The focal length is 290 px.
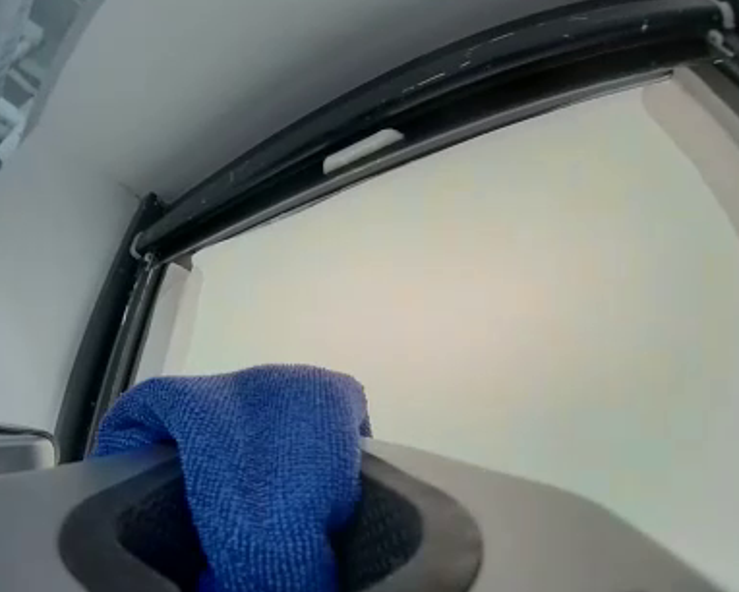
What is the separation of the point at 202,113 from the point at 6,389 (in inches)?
19.93

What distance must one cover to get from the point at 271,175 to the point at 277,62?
16.9cm

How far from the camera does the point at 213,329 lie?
36.5 centimetres

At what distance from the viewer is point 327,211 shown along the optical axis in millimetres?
369

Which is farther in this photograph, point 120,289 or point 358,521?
point 120,289

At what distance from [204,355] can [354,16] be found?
0.48 m

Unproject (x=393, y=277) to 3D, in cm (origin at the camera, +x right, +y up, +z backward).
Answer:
(2.4, 1.8, -29.3)

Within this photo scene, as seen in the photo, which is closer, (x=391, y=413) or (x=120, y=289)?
(x=391, y=413)

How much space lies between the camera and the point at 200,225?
1.144ft

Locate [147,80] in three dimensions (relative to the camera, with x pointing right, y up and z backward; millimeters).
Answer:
(-285, 311, -268)

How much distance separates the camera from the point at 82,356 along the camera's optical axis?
0.29 metres

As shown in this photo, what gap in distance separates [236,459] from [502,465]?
0.20 metres

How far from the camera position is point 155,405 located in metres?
0.07

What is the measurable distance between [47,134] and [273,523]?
651 millimetres

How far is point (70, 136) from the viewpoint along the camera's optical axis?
0.29m

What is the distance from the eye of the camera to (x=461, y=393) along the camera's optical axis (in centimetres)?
22.6

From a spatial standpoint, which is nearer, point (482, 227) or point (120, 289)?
point (482, 227)

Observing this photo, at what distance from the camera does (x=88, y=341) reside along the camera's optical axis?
0.999 feet

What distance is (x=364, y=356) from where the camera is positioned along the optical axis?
268 millimetres

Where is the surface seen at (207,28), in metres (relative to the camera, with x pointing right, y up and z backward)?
(-0.167, 0.331, -0.238)

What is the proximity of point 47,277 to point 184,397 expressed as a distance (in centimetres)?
47.4
